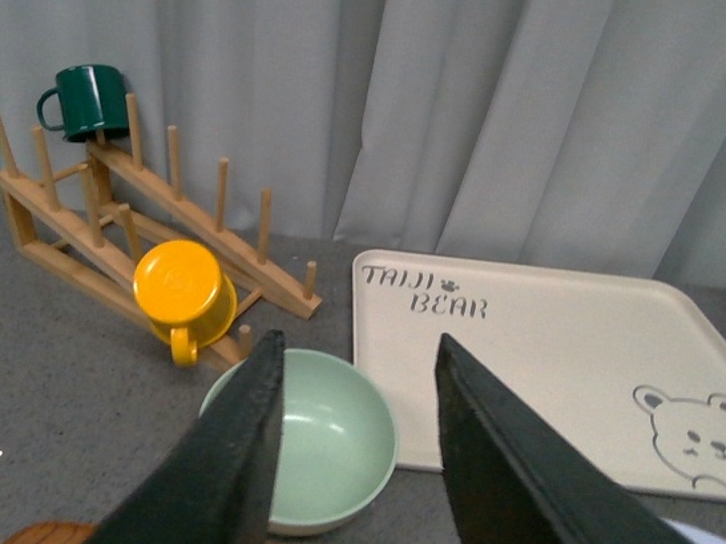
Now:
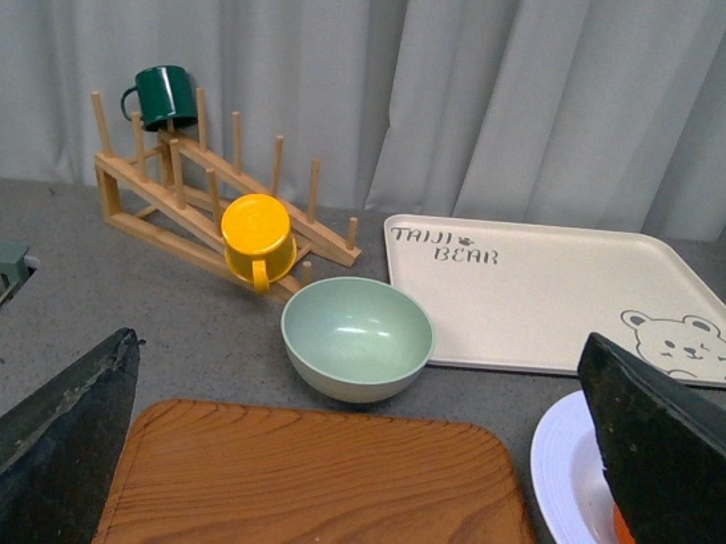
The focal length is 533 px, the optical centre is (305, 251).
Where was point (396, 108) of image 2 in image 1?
[371, 126]
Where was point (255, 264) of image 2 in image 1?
[175, 332]
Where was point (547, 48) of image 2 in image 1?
[556, 60]
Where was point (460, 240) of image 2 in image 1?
[443, 284]
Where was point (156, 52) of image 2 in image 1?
[84, 46]
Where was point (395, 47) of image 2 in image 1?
[371, 51]
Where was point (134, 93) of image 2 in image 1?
[55, 97]
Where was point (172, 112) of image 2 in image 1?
[99, 122]
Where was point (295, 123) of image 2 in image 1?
[250, 138]
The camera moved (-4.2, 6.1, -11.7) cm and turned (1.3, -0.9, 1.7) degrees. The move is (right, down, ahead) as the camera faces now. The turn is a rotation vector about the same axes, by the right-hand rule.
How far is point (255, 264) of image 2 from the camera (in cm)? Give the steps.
In image 1: (175, 332)
Lens distortion: small
Without the rotation = (175, 332) rotated by (-1.3, 0.9, -1.7) degrees = (186, 348)
Disparity in y = 348 - 264 = 84 px
Pixels from centre = 348 - 251 = 97 px
Depth = (focal length * move down - pixels from centre * move ahead) / disparity = (533 * 6.1 - 97 * (-11.7)) / 84 = (3251.3 - (-1134.9)) / 84 = 4386.2 / 84 = 52.2 cm
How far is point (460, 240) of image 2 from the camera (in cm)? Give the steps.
In image 1: (443, 284)
Lens distortion: small
Without the rotation = (443, 284) rotated by (-1.3, 0.9, -1.7) degrees = (453, 292)
Disparity in y = 292 - 240 = 52 px
Pixels from centre = 292 - 251 = 41 px
Depth = (focal length * move down - pixels from centre * move ahead) / disparity = (533 * 6.1 - 41 * (-11.7)) / 52 = (3251.3 - (-479.7)) / 52 = 3731 / 52 = 71.8 cm
